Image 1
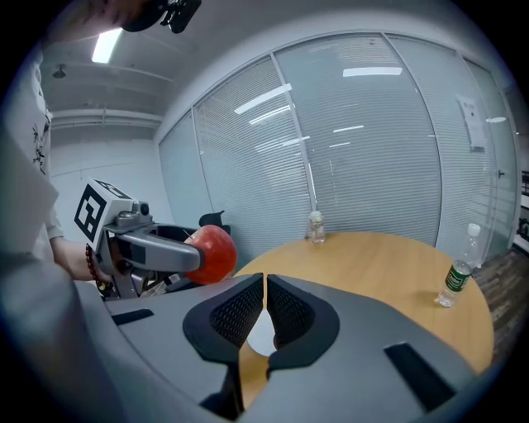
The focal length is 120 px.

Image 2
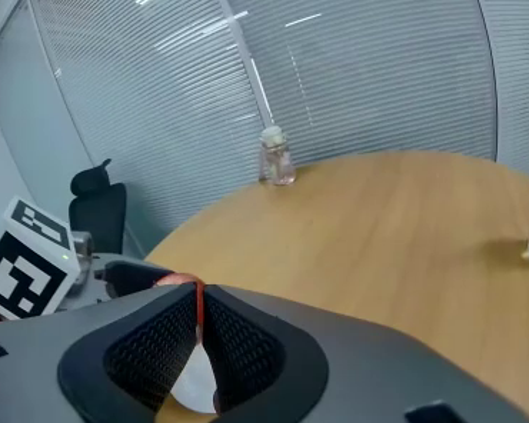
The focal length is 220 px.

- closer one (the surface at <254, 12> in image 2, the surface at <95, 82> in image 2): the surface at <254, 12> in image 2
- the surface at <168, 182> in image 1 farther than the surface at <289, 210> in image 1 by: 0.66 meters
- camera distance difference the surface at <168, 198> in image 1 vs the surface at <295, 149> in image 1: 0.86 meters
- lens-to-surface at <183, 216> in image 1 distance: 1.62 meters
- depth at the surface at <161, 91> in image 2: 0.78 meters
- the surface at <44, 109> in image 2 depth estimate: 0.80 meters
